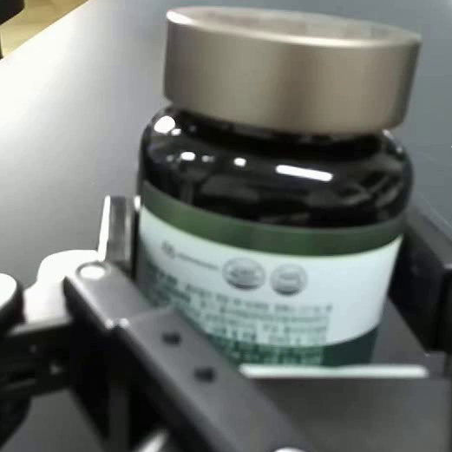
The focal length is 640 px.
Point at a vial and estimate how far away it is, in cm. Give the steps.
Location: (275, 168)
Endpoints: (139, 179), (410, 194)
Size in the image = sqrt((410 - 139)^2 + (194 - 179)^2) = 271 px
True size: about 5.6 cm
Distance from the camera = focal length * true size / size in the image = 640 * 5.6 / 271 = 13.2 cm
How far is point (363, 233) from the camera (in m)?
0.125
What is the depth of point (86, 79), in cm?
42.8
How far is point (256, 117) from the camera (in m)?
0.121
